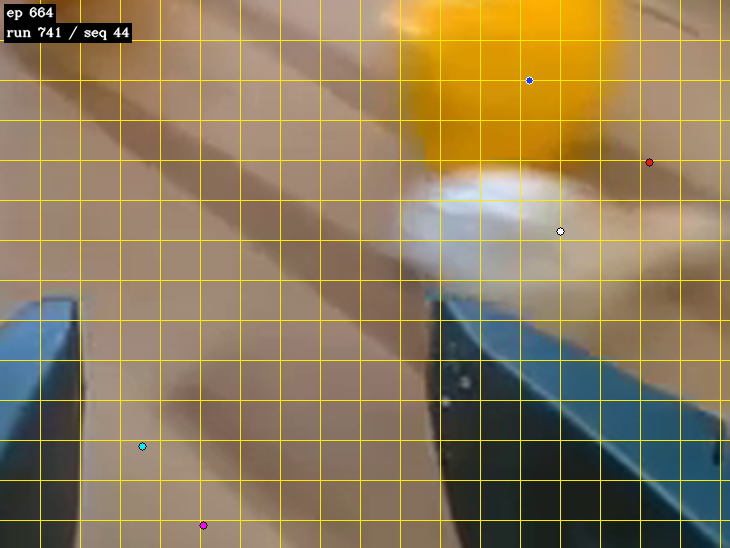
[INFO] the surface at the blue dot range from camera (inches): 9
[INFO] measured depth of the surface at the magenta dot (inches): 9
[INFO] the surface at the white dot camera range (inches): 8
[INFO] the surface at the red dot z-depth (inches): 10
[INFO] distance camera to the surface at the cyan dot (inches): 9
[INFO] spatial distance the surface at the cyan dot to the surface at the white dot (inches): 4
